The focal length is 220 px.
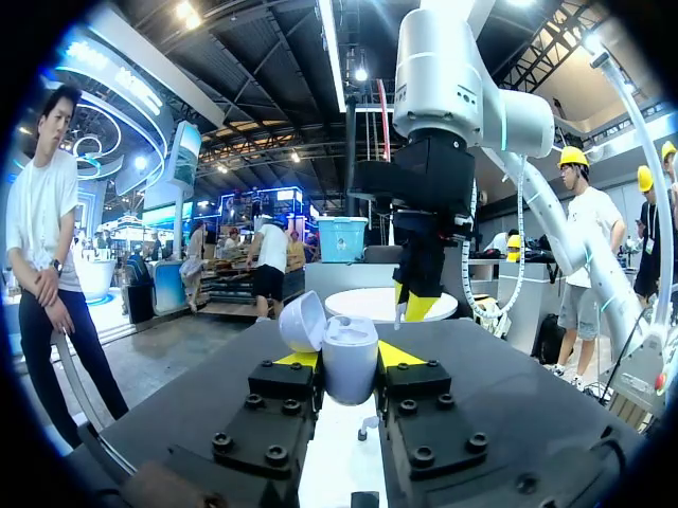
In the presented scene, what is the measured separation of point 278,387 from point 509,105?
304mm

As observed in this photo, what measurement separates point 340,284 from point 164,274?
262.9 cm

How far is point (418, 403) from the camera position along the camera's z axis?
0.219 ft

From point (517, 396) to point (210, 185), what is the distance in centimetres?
777.2

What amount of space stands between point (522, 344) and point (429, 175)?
85.61 inches

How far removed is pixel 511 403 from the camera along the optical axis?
0.20 m

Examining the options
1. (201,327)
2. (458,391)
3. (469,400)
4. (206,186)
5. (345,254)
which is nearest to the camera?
(469,400)

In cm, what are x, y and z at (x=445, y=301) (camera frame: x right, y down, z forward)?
(47.1, 20.7, 101.0)

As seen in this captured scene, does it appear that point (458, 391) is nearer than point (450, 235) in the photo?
No

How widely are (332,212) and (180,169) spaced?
437.7 centimetres

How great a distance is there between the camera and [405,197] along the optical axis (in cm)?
16.6

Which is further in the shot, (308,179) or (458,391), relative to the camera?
(308,179)

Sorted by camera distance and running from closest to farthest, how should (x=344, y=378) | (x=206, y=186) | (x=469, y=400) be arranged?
(x=344, y=378) < (x=469, y=400) < (x=206, y=186)

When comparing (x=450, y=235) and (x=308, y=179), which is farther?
(x=308, y=179)

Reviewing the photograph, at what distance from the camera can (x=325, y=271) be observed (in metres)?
1.41

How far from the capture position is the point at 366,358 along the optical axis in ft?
0.30

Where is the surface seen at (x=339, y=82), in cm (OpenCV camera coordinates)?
(-13.2, -240.3, 232.2)

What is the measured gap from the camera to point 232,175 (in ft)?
19.50

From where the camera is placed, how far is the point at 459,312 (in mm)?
982

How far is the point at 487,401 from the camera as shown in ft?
0.74

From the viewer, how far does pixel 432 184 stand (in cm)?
16.6

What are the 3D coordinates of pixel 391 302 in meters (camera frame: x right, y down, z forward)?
(0.195, 0.200, 1.011)

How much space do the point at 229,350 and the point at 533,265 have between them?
2124 millimetres
